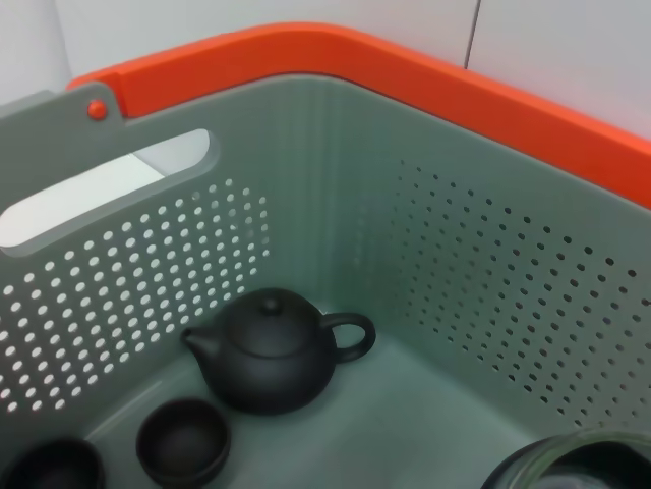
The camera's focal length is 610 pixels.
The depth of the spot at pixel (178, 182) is 31.6 centimeters.
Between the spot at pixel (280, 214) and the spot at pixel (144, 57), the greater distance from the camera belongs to the spot at pixel (280, 214).
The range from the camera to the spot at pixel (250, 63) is 30.8 centimeters.
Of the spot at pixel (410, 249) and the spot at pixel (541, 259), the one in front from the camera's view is the spot at pixel (541, 259).
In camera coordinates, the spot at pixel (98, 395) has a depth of 34.3 centimeters.
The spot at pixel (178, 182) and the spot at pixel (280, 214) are 7.4 centimeters apart.
